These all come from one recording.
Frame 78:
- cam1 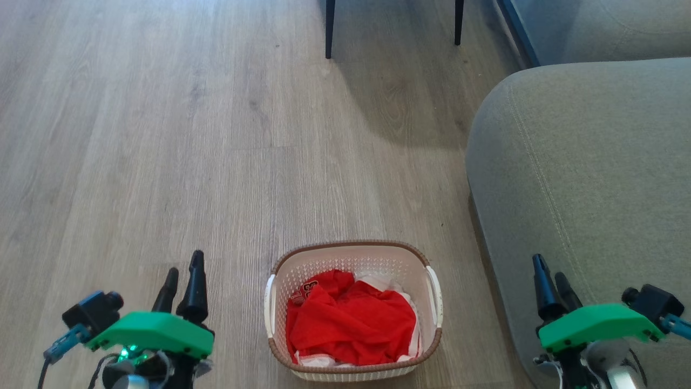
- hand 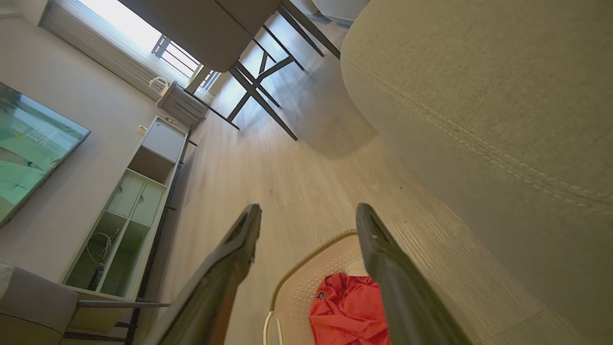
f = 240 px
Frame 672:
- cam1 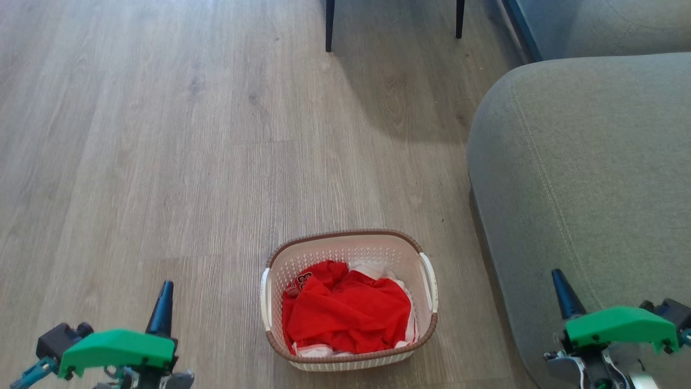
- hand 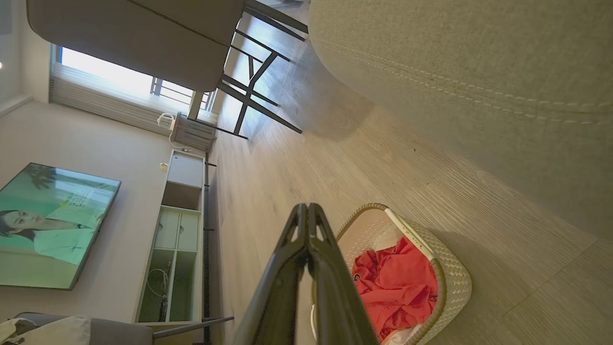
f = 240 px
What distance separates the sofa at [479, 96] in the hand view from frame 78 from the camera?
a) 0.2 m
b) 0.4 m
a

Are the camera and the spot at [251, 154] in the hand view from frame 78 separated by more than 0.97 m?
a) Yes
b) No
a

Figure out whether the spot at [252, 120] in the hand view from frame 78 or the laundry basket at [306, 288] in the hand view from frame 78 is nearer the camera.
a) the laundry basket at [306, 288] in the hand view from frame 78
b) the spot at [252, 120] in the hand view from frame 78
a

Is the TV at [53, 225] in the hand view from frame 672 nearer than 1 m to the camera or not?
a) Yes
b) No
b

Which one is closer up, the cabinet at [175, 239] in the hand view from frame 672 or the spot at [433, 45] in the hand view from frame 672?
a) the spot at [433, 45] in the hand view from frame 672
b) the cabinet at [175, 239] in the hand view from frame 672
a

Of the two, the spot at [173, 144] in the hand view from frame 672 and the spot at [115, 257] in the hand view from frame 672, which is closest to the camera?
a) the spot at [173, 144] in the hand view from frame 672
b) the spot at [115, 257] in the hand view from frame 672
b

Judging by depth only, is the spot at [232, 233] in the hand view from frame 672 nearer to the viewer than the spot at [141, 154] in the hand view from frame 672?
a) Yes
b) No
a

